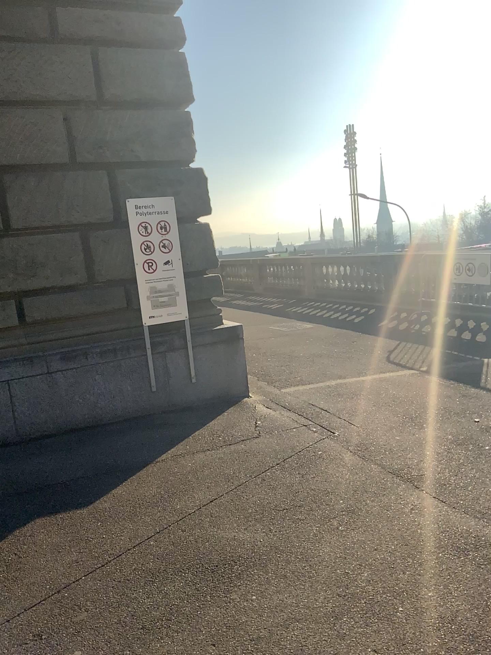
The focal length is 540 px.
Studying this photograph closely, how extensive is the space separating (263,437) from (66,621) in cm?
216

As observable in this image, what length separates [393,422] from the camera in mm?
4418

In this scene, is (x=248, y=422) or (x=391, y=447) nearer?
(x=391, y=447)

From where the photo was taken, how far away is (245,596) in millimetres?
2363

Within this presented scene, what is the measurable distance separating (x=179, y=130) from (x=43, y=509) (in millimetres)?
3381

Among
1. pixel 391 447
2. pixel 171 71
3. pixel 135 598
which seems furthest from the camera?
pixel 171 71

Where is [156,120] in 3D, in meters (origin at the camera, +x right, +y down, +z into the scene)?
(-0.79, -1.78, 4.84)

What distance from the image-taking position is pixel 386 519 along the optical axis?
2.90m

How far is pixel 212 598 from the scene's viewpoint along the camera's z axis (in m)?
2.36

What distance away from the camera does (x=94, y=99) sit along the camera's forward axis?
4.66 m

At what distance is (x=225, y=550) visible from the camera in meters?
2.72

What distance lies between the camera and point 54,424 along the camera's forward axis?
455 centimetres

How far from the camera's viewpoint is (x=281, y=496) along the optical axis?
10.6ft

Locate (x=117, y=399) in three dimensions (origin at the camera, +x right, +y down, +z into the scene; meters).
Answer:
(-1.13, 0.70, 4.84)

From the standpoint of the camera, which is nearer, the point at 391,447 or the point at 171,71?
the point at 391,447

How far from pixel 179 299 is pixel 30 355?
1364 mm

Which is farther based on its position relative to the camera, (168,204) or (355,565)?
(168,204)

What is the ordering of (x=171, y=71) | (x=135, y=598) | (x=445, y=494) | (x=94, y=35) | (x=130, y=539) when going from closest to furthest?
1. (x=135, y=598)
2. (x=130, y=539)
3. (x=445, y=494)
4. (x=94, y=35)
5. (x=171, y=71)

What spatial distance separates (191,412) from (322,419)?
3.89 ft

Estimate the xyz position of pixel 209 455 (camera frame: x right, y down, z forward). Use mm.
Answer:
(-250, 974, 3918)

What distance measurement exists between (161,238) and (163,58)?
5.20 ft

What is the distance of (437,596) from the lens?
7.43 feet

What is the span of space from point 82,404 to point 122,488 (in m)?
1.41
